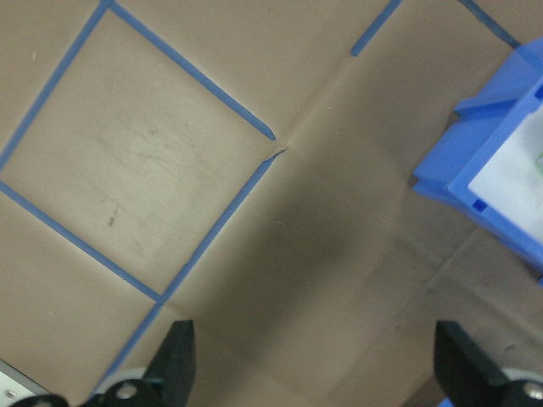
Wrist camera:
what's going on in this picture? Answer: a gripper's dark fingers are over a brown, paper-like surface marked with strips of blue tape, with a blue plastic object with a white panel at the right edge.
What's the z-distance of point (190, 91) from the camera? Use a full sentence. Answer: The distance from the camera to point (190, 91) is 44.0 cm.
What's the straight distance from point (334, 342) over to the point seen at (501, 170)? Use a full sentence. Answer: The 3D distance between point (334, 342) and the point seen at (501, 170) comes to 27.8 cm.
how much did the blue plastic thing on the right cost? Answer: i can't tell its price from the photo.
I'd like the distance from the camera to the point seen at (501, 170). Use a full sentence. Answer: Seen from the camera, the point seen at (501, 170) lies at a depth of 43.8 cm.
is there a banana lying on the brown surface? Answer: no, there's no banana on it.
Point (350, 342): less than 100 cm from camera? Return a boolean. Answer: true
